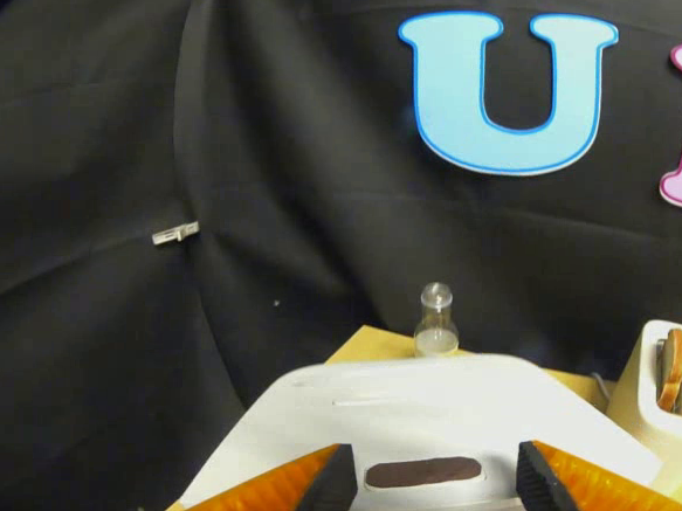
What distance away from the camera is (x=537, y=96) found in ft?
1.44

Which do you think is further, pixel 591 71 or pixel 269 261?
pixel 269 261

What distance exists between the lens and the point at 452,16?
17.72 inches

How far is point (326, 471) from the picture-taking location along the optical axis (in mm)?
119

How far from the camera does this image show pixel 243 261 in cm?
79.9

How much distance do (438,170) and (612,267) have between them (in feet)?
1.05

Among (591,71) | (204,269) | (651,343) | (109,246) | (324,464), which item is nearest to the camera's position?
(324,464)

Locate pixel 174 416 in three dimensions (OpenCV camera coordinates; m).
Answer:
(-0.434, 0.422, 0.778)

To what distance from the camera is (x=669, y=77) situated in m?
0.31

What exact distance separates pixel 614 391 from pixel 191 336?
86.0cm

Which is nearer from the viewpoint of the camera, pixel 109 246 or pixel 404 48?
pixel 404 48

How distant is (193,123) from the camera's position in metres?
0.71

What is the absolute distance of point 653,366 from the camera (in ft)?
0.93

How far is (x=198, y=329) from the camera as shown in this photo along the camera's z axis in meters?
0.83

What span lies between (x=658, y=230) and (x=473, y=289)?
322 mm

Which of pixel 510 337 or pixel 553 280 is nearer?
pixel 553 280

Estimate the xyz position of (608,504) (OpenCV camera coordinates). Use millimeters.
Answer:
(78, 88, 68)

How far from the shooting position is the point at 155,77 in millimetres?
635

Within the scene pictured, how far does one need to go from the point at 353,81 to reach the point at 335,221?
28.1 centimetres

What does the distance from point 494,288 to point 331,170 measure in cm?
35.6

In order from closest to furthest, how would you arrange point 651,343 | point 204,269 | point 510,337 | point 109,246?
point 651,343 → point 510,337 → point 109,246 → point 204,269

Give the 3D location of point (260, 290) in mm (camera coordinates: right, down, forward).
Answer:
(-181, 84, 815)

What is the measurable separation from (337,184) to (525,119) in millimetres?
329
